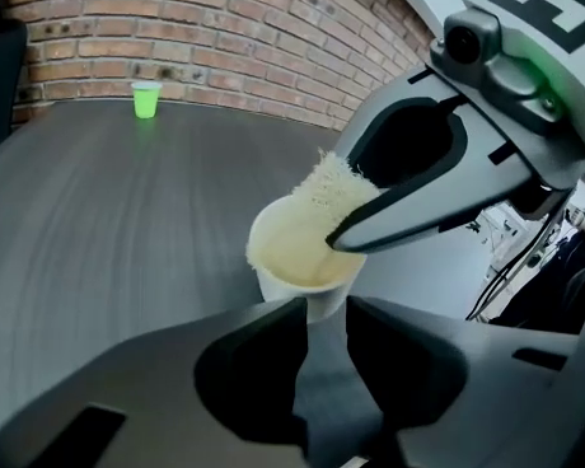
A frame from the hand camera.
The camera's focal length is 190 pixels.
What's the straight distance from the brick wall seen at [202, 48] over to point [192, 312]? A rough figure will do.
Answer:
0.70 m
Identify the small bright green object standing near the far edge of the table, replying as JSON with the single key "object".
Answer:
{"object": "cup"}
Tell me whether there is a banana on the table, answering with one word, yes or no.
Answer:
No
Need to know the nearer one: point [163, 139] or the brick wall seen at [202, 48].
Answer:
Point [163, 139]
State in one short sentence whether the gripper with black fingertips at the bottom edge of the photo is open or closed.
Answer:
The gripper is partly open, with a gap between its fingertips.
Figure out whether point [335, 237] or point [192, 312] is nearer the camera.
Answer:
Point [335, 237]
